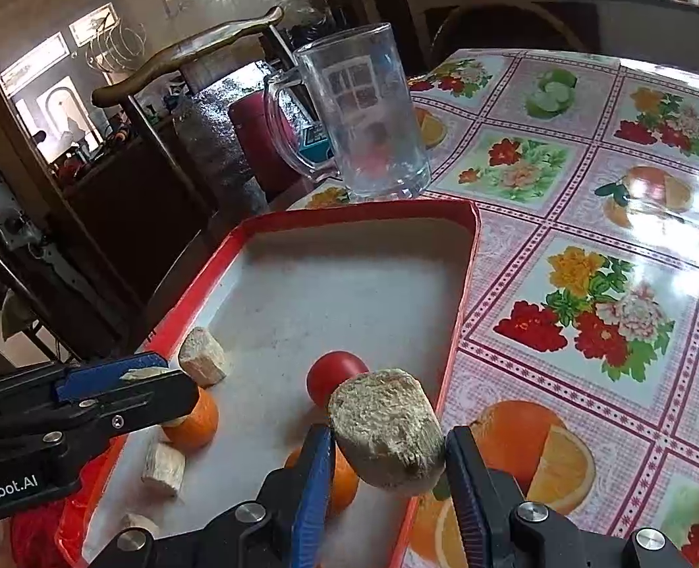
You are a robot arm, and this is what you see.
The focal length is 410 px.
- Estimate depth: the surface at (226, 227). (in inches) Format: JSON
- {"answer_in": 20.3}
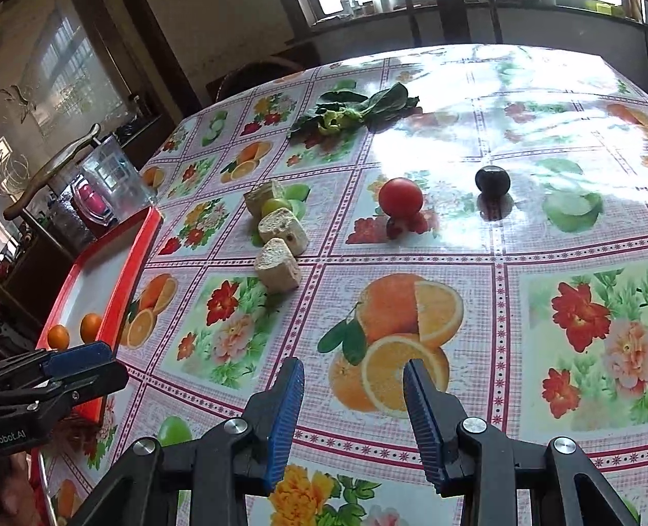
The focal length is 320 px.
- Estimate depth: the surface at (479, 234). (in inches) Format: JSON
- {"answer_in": 7.7}
